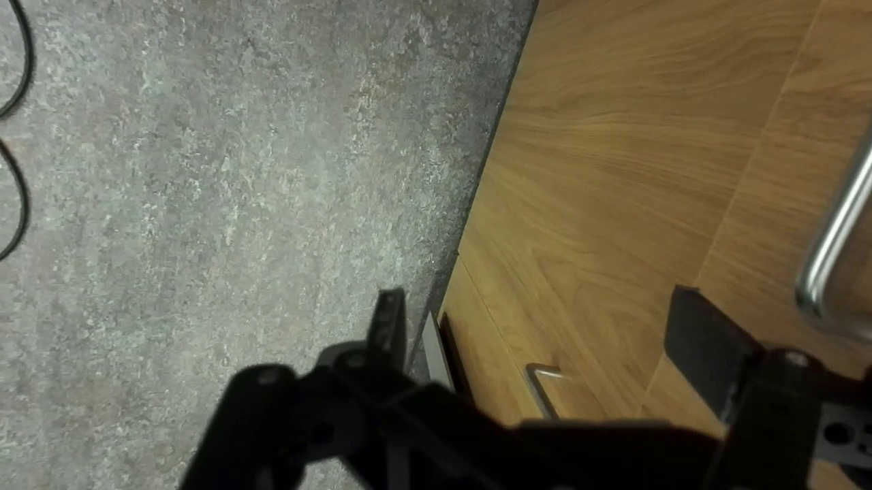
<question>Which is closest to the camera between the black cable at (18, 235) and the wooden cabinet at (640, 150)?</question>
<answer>The wooden cabinet</answer>
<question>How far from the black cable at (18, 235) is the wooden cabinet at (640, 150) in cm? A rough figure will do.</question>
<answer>98 centimetres</answer>
